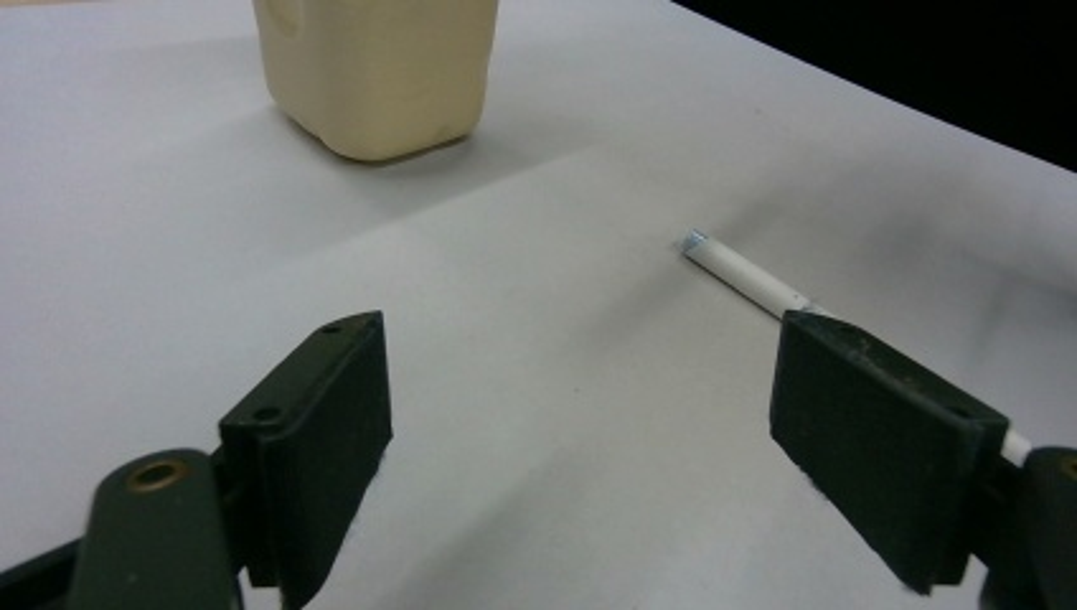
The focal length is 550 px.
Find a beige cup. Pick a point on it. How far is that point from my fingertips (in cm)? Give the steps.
Where the fingertips would meet: at (585, 342), depth ≈ 11.4 cm
Beige cup: at (374, 62), depth ≈ 20.8 cm
Ahead = object depth - fingertip depth = 20.8 - 11.4 = 9.4 cm
Right of the fingertips ≈ -7.2 cm
Down from the fingertips ≈ -10.0 cm
Straight-line distance = √(ahead² + right² + down²) = √(9.4² + (-7.2)² + (-10.0)²) = 15.5 cm
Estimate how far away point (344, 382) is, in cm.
8.0
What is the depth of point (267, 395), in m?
0.071
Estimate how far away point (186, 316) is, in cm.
17.2
